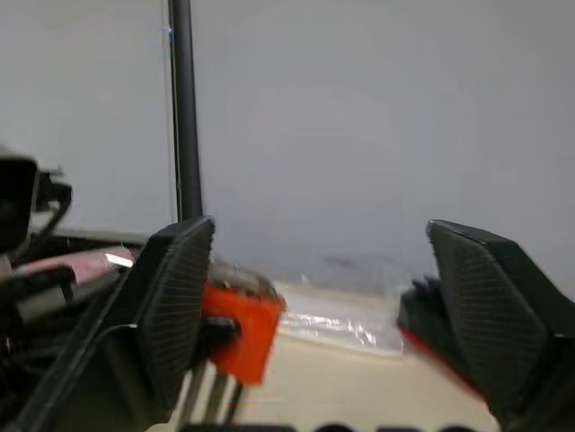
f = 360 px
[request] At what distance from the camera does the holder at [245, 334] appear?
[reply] 13.4 cm.
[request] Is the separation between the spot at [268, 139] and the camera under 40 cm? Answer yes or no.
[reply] No.
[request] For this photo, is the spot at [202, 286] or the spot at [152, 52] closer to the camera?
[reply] The spot at [202, 286].
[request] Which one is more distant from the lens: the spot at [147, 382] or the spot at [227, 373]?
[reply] The spot at [227, 373].
